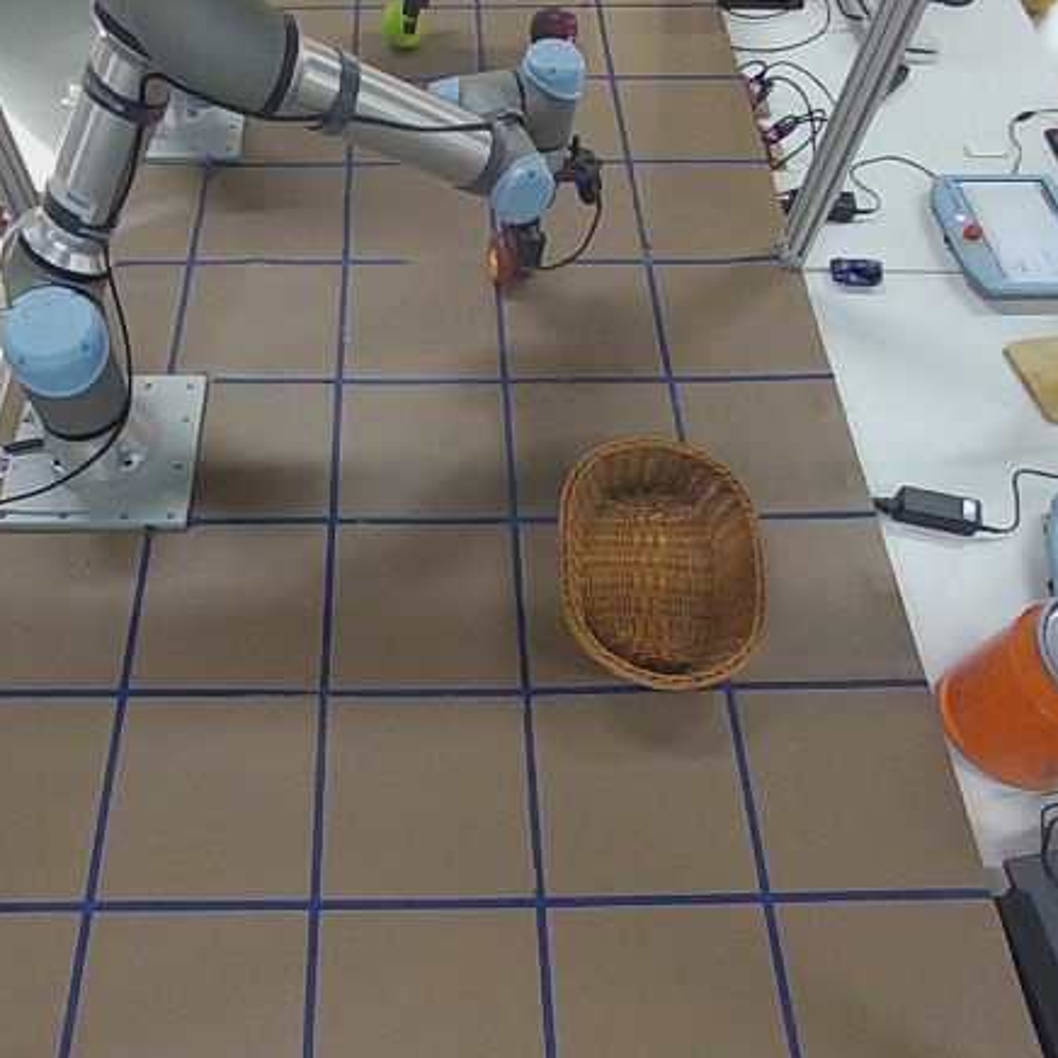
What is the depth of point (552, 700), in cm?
105.7
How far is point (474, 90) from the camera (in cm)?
107.7
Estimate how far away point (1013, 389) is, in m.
1.384
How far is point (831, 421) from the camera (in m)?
1.262
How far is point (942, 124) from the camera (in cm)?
171.2
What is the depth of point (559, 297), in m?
1.382
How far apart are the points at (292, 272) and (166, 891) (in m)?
0.930
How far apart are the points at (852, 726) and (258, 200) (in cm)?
120.3
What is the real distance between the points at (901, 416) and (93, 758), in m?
1.238
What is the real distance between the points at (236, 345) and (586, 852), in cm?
86.5
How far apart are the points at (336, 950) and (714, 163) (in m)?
1.381
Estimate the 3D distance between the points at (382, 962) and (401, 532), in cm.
51.7
